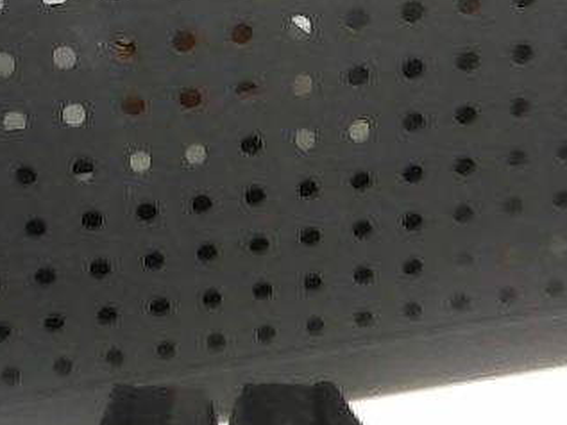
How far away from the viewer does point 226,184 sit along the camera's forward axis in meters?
0.26

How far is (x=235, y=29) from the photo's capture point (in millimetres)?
245

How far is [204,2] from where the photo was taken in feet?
0.79

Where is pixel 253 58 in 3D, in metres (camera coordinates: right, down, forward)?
(-0.009, -0.043, 0.250)

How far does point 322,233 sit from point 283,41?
0.06 metres

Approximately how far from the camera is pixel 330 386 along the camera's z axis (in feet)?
0.36

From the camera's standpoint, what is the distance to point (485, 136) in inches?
10.91

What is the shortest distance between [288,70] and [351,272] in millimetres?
71

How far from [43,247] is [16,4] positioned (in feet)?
0.23

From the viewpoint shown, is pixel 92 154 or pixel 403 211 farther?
pixel 403 211

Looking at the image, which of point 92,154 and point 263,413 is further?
point 92,154

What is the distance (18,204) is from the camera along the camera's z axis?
0.25m

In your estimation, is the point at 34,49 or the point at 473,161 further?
the point at 473,161

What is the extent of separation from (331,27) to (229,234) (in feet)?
0.23

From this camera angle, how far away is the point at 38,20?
232mm

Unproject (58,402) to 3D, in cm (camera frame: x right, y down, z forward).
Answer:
(-7.2, 6.1, 28.0)

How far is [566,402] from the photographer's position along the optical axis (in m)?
0.30

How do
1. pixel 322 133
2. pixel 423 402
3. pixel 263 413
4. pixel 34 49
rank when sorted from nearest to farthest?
pixel 263 413 → pixel 34 49 → pixel 322 133 → pixel 423 402

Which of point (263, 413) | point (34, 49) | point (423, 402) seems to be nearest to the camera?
point (263, 413)

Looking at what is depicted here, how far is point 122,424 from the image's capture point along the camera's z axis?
0.324 feet

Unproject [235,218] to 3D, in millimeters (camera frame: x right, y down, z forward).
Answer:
(-15, 2, 268)

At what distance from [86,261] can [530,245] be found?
0.468 feet
